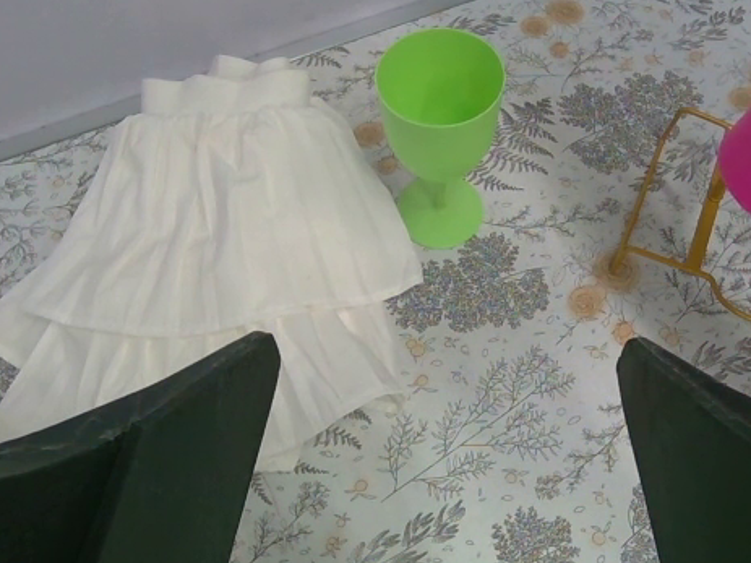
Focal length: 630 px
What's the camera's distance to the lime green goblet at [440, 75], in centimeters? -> 44.3 cm
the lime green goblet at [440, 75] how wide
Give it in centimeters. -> 7.0 cm
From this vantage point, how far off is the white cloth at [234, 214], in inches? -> 18.6 in
